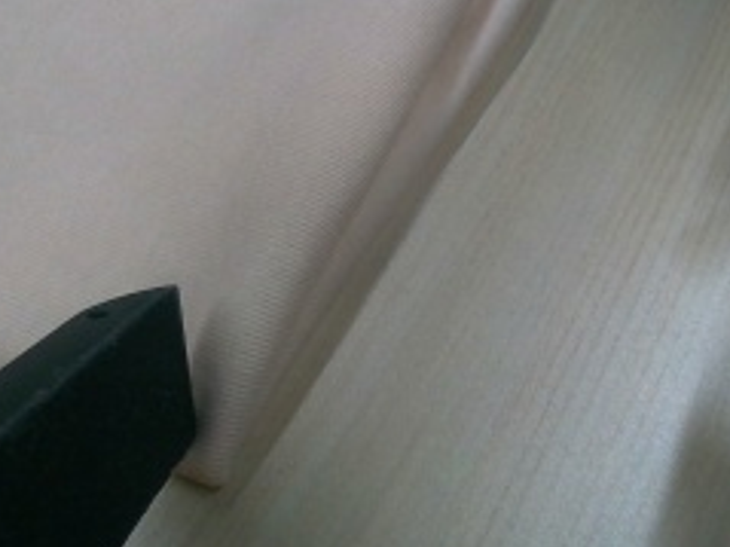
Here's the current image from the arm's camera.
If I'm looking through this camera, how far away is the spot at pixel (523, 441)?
0.102 metres
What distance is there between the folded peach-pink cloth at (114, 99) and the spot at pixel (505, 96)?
0.071 metres
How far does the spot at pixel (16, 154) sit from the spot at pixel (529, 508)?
0.097 metres
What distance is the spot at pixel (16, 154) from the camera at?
0.112 metres
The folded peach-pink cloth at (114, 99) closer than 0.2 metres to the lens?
yep
